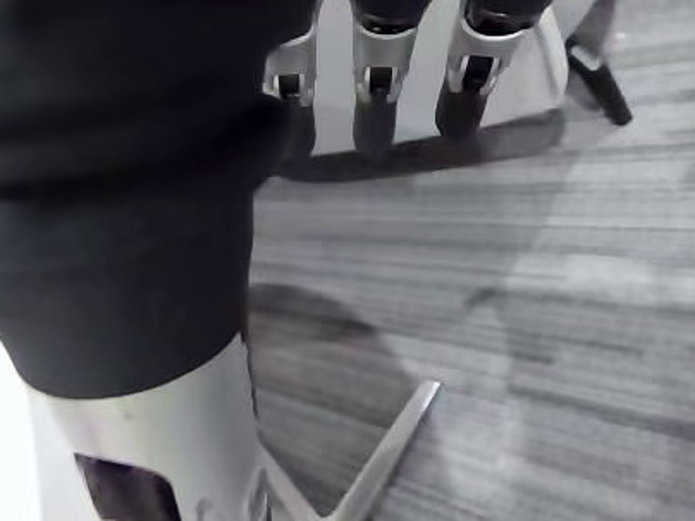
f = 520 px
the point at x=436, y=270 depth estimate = 0.69 m
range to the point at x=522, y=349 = 0.61 m
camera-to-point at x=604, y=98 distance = 0.62 m
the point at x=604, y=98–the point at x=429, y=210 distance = 0.24 m
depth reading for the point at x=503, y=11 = 0.10 m
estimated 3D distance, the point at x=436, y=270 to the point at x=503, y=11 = 0.60 m
